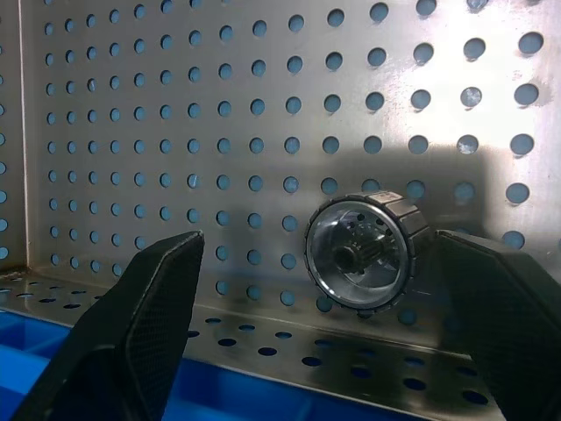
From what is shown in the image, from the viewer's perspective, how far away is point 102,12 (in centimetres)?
18.2

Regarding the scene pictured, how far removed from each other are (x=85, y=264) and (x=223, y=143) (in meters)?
0.115

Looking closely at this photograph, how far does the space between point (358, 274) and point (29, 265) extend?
206 millimetres

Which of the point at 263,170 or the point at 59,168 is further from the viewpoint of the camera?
the point at 59,168

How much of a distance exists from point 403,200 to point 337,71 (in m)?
0.058

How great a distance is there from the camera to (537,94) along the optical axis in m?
0.114

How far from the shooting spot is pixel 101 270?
0.198 meters

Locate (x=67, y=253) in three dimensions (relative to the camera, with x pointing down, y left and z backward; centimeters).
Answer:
(2.5, 12.8, -20.7)

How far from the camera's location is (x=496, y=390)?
0.241 feet

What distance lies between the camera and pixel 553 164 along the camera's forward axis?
11.3cm

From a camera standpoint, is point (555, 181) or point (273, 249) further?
point (273, 249)

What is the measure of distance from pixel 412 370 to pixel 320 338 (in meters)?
0.037

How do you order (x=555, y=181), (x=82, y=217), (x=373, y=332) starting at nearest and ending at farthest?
(x=555, y=181) → (x=373, y=332) → (x=82, y=217)

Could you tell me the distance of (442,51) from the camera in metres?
0.124

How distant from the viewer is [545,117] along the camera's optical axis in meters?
0.113

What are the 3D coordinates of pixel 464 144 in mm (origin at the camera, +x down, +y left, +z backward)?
(-24, -66, -123)

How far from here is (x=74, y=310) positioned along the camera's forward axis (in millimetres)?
160

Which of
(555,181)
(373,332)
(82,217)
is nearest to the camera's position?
(555,181)

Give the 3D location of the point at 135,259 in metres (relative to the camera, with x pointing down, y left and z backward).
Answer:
(0.011, 0.033, -0.079)

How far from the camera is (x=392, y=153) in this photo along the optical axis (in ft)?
0.436

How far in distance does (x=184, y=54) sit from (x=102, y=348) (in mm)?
146

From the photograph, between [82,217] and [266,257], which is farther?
[82,217]

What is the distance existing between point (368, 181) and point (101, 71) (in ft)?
0.508
